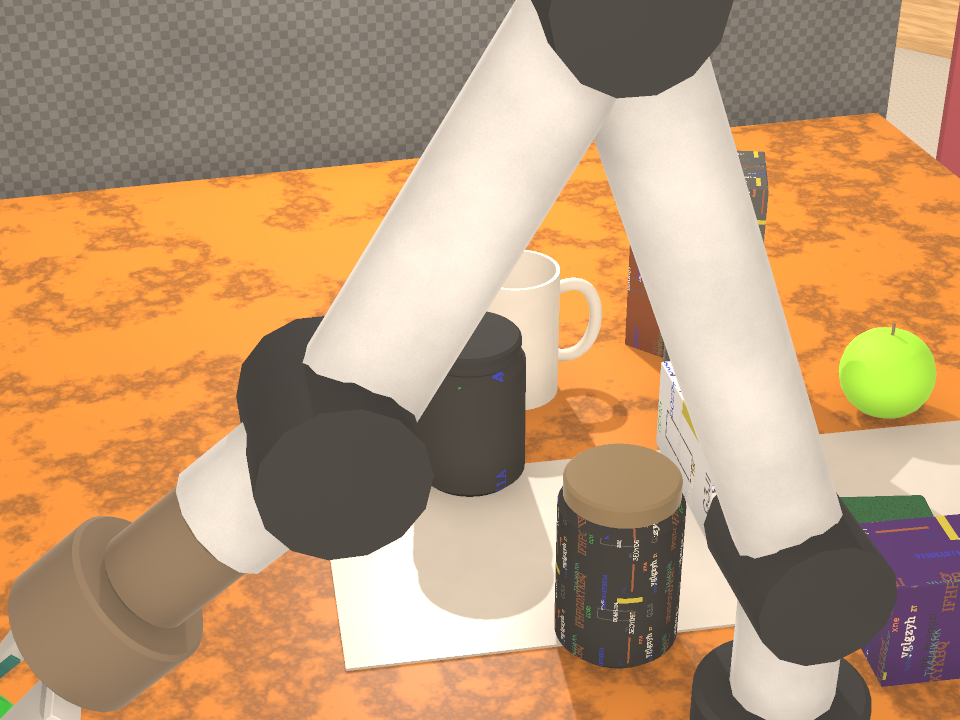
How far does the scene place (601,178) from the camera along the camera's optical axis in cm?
162.7

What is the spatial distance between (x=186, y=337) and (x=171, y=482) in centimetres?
21.8

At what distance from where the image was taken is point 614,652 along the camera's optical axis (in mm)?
962

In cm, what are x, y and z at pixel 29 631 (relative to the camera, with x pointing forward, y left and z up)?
(73.2, 20.9, -12.6)

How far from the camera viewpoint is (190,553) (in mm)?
717

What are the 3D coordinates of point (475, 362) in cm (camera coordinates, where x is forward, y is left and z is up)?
(107.5, 0.3, -0.2)

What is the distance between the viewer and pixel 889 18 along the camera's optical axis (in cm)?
172.7

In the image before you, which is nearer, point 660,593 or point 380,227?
point 380,227

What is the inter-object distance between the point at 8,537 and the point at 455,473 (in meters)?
0.32

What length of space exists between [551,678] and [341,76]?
82.4 centimetres

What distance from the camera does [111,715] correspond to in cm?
94.4

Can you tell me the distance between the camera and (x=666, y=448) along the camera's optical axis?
1167 millimetres

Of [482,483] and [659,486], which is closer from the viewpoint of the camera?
[659,486]

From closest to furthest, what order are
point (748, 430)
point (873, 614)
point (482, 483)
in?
point (748, 430)
point (873, 614)
point (482, 483)

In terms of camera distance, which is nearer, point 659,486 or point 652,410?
point 659,486

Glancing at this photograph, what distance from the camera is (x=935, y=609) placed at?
93.6 cm

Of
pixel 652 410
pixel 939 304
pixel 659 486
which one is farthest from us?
pixel 939 304

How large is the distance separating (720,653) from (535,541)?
0.19 metres

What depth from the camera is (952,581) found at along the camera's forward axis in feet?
3.05

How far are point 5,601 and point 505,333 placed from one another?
1.251 feet

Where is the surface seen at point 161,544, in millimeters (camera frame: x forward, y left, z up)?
(721, 146, -84)

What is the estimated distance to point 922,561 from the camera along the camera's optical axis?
94.5 cm

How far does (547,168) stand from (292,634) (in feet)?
1.48
